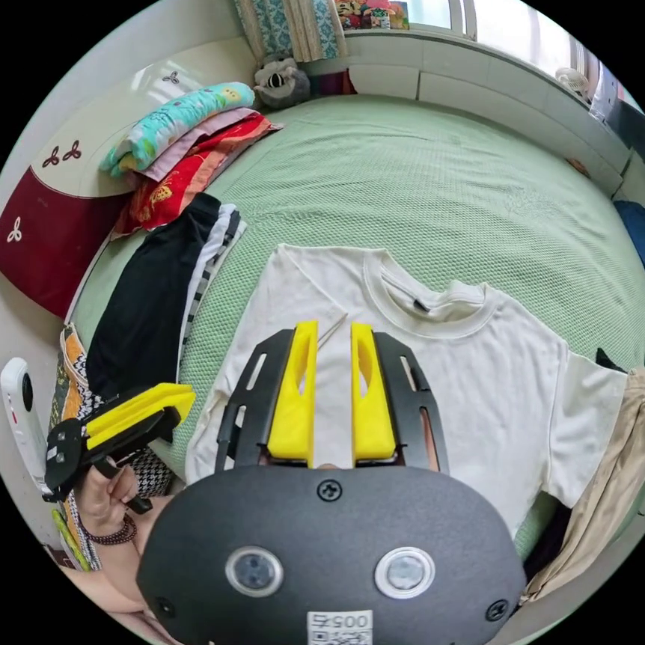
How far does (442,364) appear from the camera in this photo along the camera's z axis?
0.23 metres

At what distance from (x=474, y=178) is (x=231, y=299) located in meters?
0.59

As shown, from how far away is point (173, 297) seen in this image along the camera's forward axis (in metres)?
0.28

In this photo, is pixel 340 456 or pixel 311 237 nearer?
pixel 340 456

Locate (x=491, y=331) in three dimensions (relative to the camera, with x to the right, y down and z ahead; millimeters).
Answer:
(224, 9, 222)

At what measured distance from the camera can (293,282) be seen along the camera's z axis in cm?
29.6

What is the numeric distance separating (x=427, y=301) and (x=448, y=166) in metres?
0.42

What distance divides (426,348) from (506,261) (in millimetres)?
215

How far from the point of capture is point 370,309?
27.0 cm

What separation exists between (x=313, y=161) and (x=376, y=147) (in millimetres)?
180

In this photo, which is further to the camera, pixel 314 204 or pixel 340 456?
pixel 314 204

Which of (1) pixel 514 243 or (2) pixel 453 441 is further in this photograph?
(1) pixel 514 243

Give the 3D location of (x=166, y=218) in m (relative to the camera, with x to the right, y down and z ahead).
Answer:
(-0.448, -0.298, 0.466)

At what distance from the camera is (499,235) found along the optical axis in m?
0.27

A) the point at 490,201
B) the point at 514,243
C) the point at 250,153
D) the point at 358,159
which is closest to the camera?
the point at 514,243

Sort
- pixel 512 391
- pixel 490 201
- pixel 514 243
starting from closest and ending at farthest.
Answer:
pixel 512 391 → pixel 514 243 → pixel 490 201

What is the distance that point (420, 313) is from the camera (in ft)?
0.81

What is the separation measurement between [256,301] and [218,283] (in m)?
0.11

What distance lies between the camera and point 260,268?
1.074 ft

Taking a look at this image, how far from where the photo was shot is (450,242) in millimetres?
284

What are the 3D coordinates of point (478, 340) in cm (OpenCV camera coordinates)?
(20.0, 2.2, 22.3)

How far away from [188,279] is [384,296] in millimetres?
287

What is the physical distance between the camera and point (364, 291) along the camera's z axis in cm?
27.8
